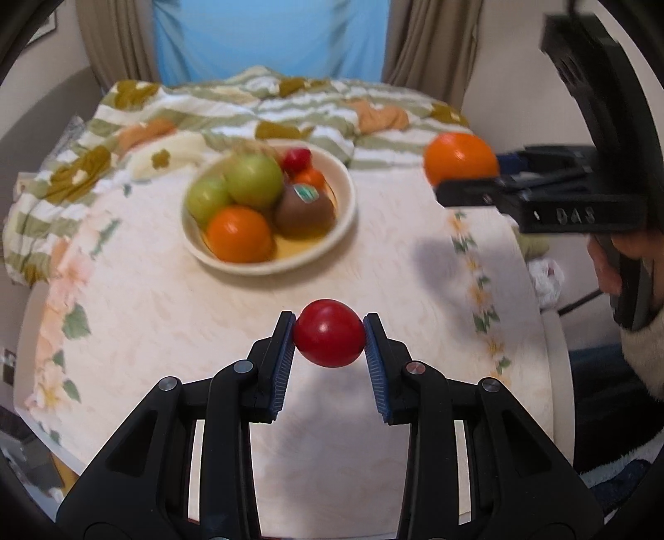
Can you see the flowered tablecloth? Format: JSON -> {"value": true}
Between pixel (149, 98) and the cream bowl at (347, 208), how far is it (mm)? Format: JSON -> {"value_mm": 1004}
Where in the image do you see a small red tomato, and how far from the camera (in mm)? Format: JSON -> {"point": [329, 333], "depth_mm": 104}
